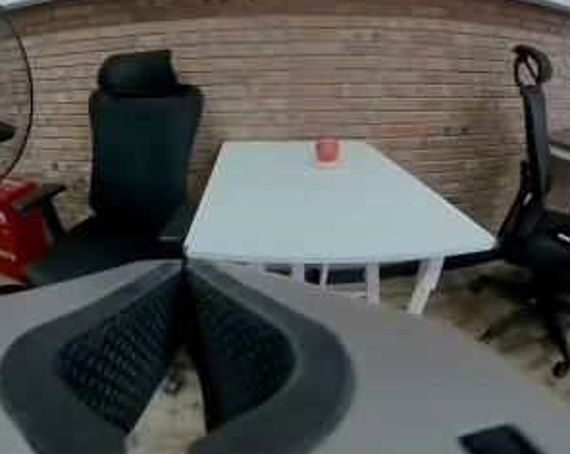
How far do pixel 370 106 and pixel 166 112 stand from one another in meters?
0.911

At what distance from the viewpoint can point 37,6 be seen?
748mm

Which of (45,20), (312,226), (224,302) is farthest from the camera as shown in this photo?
(45,20)

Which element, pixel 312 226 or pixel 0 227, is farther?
pixel 0 227

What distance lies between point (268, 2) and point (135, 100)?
2.353 feet

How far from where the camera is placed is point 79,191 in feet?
4.155

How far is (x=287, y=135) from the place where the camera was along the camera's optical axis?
1.286m

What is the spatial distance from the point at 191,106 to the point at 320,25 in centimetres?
66.6

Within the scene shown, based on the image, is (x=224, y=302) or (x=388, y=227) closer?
(x=224, y=302)

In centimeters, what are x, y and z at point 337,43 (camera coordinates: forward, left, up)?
(112.4, -27.6, 75.7)

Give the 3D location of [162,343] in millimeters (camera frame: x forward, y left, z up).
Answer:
(97, 39, -42)

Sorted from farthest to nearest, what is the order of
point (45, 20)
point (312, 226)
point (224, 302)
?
point (45, 20), point (312, 226), point (224, 302)

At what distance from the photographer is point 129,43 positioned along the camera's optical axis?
954 millimetres

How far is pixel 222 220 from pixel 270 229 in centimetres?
10.7

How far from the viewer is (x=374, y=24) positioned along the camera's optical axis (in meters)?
1.110

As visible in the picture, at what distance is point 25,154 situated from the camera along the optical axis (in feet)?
3.660

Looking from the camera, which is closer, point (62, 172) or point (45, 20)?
point (45, 20)

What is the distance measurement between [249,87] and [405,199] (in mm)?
780

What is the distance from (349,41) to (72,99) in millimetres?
1339

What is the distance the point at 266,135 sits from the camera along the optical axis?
4.167ft

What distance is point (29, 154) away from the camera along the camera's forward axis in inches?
44.10

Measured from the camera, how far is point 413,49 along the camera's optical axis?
3.917 ft

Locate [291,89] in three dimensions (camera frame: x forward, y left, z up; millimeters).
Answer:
(1189, -55, 580)
